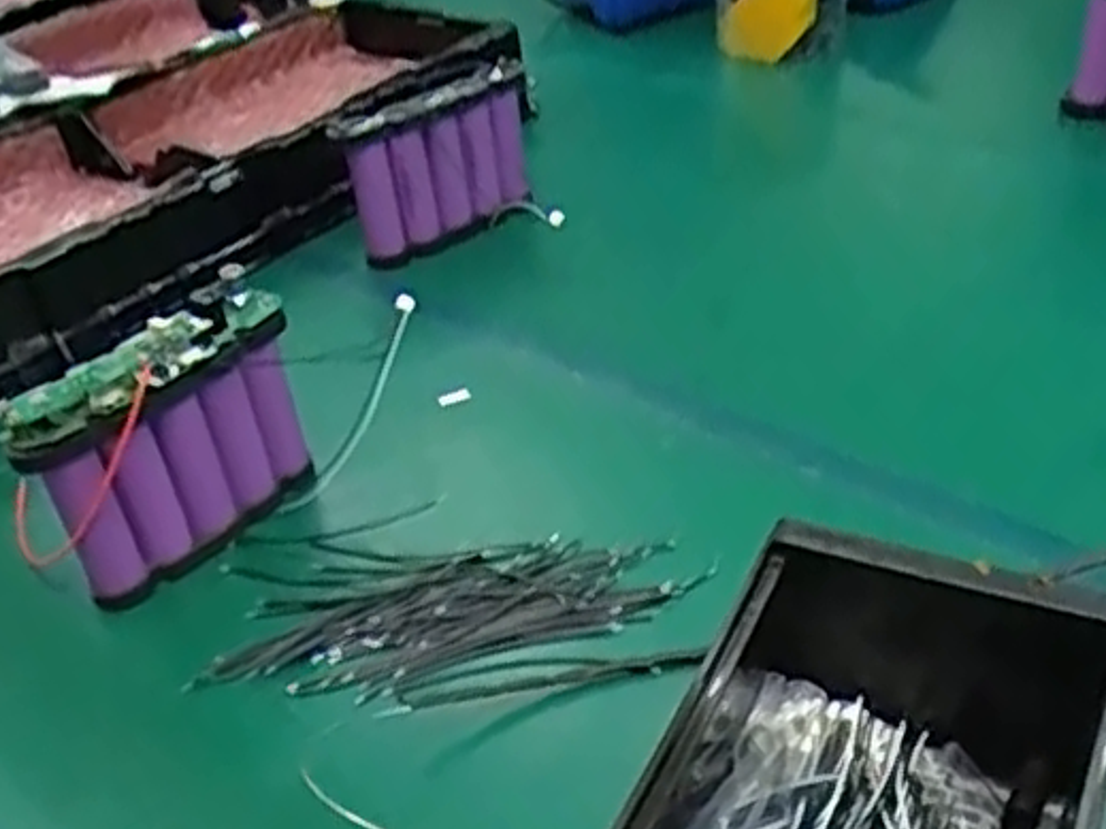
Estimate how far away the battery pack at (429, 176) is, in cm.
66.1
